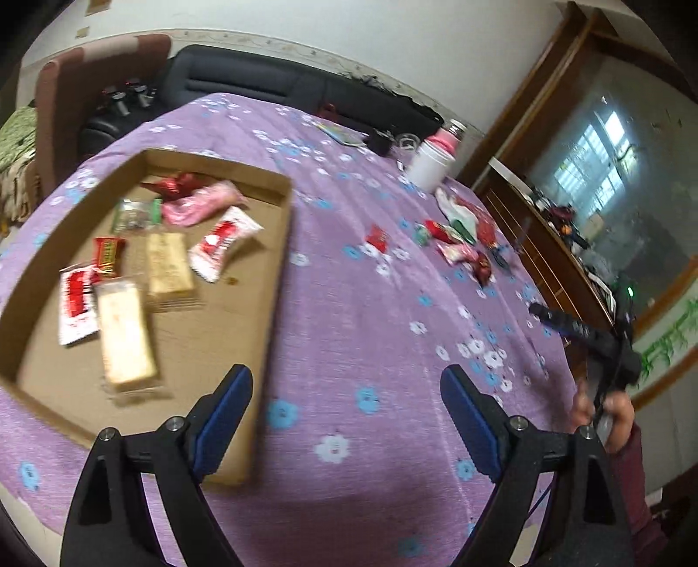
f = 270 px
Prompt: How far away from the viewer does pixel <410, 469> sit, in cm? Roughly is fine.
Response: 18 cm from the camera.

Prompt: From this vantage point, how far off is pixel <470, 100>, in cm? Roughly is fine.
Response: The depth is 139 cm.

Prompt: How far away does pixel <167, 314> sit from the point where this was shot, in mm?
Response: Maybe 168 mm.

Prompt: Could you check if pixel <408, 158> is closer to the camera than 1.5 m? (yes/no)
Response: yes

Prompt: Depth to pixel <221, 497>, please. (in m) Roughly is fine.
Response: 0.11 m or so.

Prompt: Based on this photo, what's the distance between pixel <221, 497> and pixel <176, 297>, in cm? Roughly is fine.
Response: Close to 14 cm.

